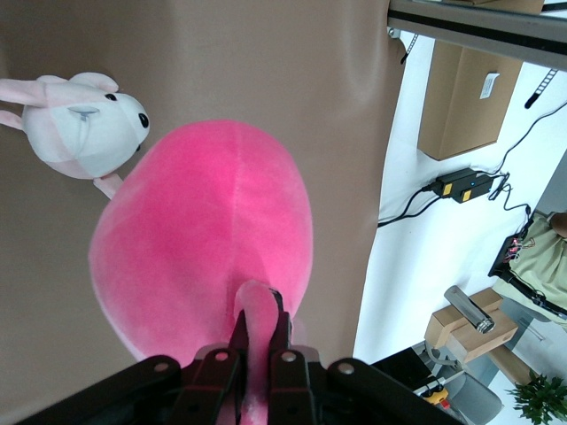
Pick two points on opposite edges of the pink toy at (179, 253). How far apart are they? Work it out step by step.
Actual size ≈ 12.7 cm
Edges: (96, 229), (304, 291)
Size in the image = √((304 - 96)² + (291 - 229)²) = 217 px
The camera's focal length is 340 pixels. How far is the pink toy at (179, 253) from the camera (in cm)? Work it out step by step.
Depth = focal length × actual size / size in the image = 340 × 12.7 / 217 = 19.9 cm
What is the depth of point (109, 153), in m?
0.355
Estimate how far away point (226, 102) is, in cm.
53.7
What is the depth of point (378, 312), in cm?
115.7
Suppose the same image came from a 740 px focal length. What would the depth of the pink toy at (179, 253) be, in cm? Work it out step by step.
Depth = focal length × actual size / size in the image = 740 × 12.7 / 217 = 43.3 cm
